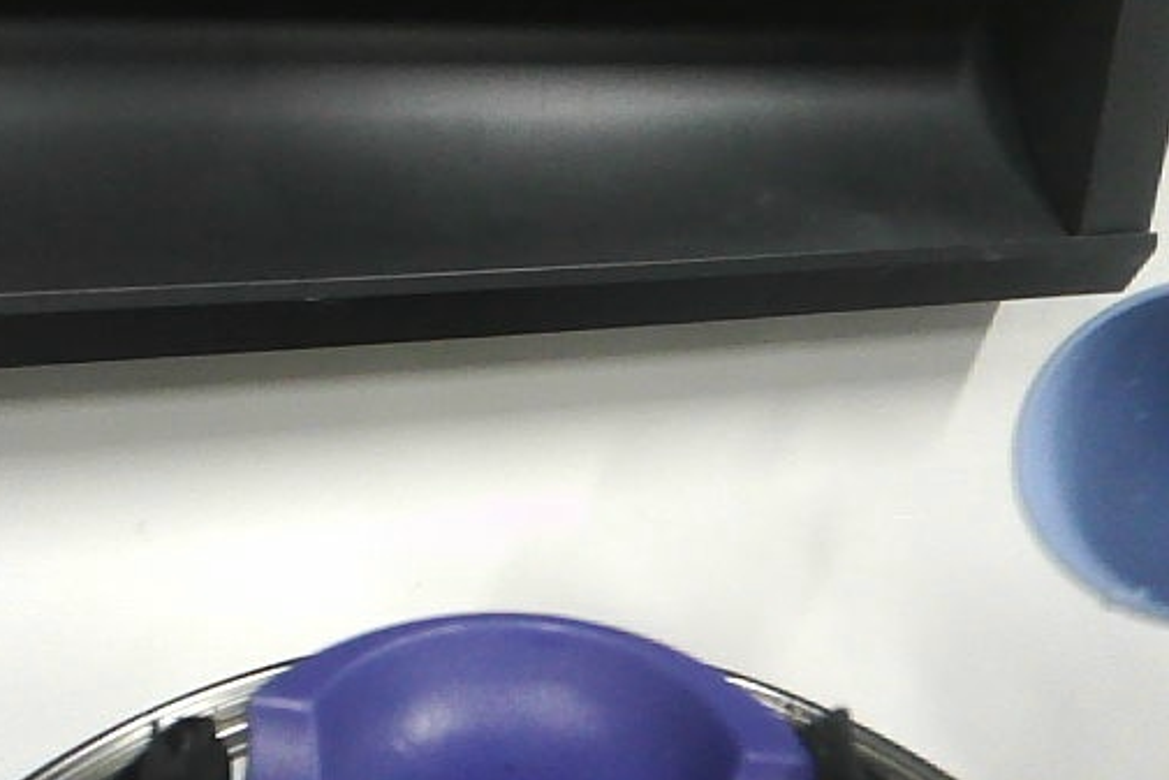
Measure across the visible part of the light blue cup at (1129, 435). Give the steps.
Real span ≈ 7.1 cm
Opposite edges: (1129, 299), (1129, 607)
Apparent span = 607 − 299 = 308 px
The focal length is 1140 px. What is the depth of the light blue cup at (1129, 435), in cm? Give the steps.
Distance from the camera = focal length × real span / apparent span = 1140 × 7.1 / 308 = 26.3 cm
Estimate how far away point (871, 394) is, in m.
0.500
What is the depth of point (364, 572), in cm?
45.0
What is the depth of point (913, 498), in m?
0.520
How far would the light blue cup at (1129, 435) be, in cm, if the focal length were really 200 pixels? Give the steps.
Distance from the camera = focal length × real span / apparent span = 200 × 7.1 / 308 = 4.6 cm
